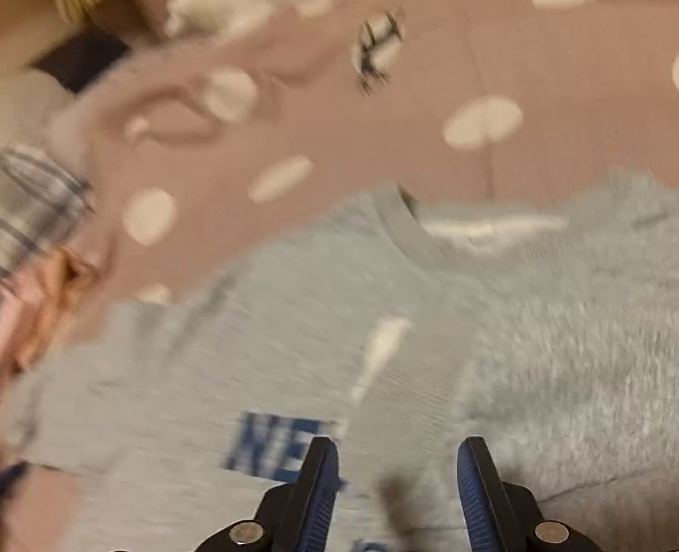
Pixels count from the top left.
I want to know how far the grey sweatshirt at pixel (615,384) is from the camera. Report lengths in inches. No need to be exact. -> about 5 inches
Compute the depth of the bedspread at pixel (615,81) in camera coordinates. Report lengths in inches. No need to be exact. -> about 10 inches
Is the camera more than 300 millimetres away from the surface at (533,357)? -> nope
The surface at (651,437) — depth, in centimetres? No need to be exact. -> about 11 centimetres
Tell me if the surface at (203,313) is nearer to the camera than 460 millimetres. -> yep
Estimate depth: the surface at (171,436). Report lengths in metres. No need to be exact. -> about 0.24 metres
